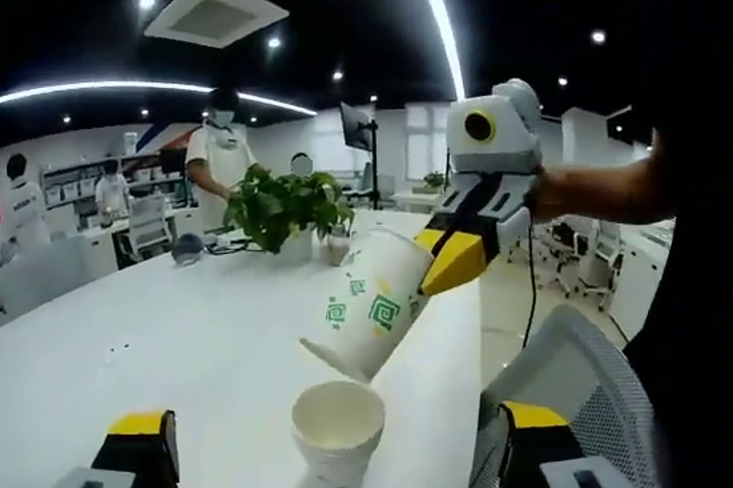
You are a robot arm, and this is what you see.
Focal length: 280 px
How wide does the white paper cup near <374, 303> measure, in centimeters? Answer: Approximately 5.2 cm.
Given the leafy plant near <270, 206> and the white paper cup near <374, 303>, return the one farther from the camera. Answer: The leafy plant.
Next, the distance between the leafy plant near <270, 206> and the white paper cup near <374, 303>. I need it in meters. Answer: Approximately 0.642 m.
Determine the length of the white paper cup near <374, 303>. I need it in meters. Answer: Approximately 0.088 m.
